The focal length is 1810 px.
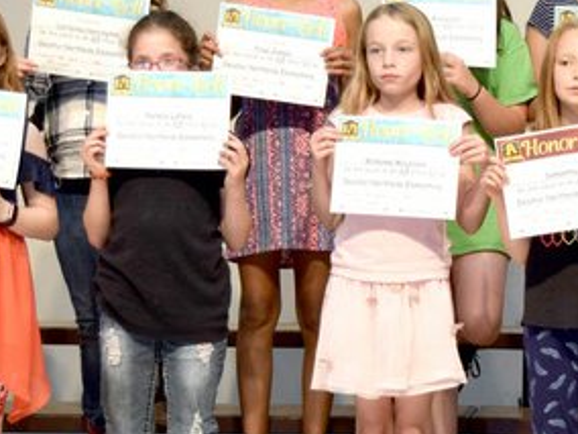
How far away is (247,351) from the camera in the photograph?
16.1 ft

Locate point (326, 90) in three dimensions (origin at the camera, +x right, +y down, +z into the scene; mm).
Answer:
(101, -337, 4831)

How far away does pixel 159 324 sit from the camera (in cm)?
452

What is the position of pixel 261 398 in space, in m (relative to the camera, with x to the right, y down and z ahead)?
(-0.07, 0.49, 4.93)

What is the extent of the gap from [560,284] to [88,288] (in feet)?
4.37

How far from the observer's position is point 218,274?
15.0 ft

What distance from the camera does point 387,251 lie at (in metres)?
4.45

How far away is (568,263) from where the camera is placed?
4.37 metres

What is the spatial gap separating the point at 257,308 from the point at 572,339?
93 cm

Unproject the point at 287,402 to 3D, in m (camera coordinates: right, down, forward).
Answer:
(0.00, 0.70, 6.81)

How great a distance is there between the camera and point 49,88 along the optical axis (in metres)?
5.02

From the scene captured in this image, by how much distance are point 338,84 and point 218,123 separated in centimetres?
57

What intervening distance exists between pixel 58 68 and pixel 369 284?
105 cm

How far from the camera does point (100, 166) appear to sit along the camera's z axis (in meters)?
4.54

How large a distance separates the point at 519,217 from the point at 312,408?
98 cm

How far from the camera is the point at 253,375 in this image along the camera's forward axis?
16.1 feet

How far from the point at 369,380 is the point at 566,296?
1.71ft

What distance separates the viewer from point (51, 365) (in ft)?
22.9
